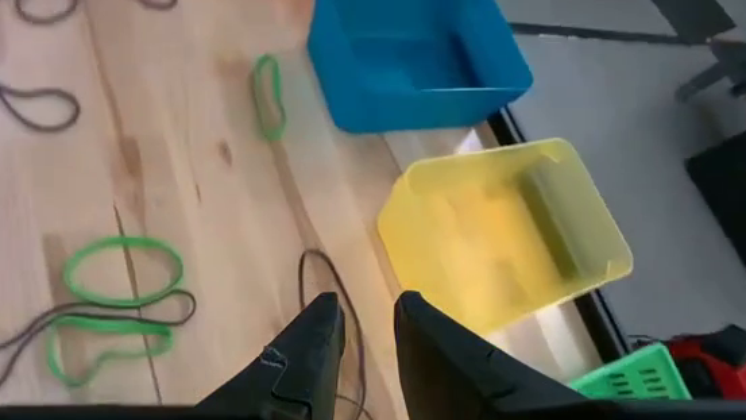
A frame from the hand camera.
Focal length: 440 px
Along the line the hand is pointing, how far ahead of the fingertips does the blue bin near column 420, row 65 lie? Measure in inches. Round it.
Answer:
15 in more.
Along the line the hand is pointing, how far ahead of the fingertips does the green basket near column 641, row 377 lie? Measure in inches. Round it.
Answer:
7 in more.
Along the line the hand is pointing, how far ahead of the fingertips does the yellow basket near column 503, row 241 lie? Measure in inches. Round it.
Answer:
11 in more.
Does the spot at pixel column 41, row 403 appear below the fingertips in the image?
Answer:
Yes.
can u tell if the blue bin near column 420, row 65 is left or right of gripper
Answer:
Going by the photo, right.
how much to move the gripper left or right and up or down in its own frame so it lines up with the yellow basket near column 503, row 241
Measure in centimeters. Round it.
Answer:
The alignment correction needed for the yellow basket near column 503, row 241 in gripper coordinates is 14 cm right and 8 cm down.
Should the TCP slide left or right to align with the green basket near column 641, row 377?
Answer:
I'd say right.
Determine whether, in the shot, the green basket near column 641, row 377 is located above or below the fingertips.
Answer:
The green basket near column 641, row 377 appears below the fingertips in the shot.
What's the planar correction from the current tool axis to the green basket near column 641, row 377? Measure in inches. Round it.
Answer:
The sideways and vertical offset from the gripper's axis to the green basket near column 641, row 377 is 9 in right and 6 in down.
